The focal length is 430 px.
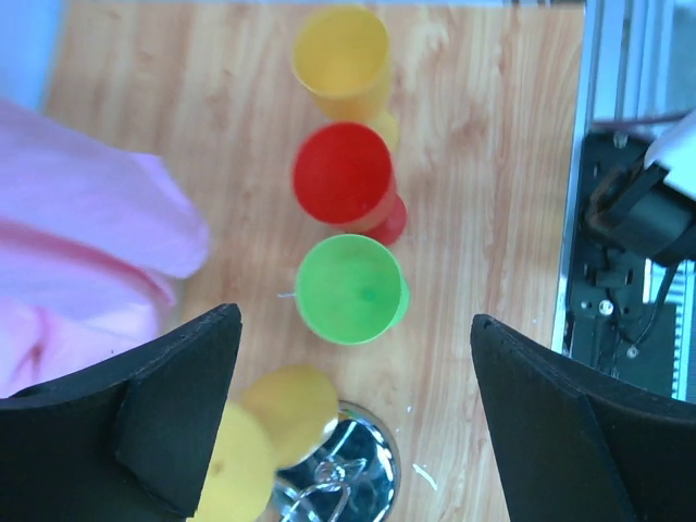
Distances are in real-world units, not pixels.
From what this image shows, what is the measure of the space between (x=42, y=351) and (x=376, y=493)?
0.430m

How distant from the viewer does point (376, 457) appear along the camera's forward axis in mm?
445

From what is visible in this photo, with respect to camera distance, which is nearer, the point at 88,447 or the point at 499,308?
the point at 88,447

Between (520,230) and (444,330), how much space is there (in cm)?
13.7

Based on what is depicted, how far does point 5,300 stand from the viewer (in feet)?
1.604

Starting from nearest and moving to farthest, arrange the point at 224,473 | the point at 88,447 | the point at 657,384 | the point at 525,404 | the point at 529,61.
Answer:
the point at 88,447 < the point at 525,404 < the point at 224,473 < the point at 657,384 < the point at 529,61

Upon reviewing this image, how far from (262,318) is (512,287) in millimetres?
285

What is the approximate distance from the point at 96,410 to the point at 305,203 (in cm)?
28.0

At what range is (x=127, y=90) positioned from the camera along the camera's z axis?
1.883 feet

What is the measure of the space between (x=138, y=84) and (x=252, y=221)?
0.262 m

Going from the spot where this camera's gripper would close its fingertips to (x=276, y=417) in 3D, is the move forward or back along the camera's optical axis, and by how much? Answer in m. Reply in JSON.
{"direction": "forward", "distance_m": 0.168}

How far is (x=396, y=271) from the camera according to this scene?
1.047ft

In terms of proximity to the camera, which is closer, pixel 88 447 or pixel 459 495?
pixel 88 447

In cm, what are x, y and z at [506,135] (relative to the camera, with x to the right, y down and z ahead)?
(17.1, -14.6, 47.7)

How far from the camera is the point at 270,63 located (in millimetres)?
540

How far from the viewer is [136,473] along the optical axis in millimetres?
82

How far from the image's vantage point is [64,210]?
235 mm

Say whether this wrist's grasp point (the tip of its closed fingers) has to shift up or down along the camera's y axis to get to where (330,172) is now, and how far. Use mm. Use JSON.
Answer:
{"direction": "up", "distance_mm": 99}

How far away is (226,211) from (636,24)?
517 millimetres

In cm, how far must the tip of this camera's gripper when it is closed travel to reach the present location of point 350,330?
18.8

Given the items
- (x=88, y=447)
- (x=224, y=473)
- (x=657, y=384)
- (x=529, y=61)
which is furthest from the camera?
(x=529, y=61)

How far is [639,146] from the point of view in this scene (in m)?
0.444

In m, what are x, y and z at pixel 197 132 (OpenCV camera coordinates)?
(-0.204, -0.172, 0.547)

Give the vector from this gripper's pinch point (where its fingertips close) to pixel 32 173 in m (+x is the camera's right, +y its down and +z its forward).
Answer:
(-0.164, -0.065, 0.065)

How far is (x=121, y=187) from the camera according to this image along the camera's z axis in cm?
27.5

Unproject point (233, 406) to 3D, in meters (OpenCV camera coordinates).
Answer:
(-0.071, 0.083, 0.247)

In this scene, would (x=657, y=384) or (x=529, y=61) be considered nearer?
(x=657, y=384)
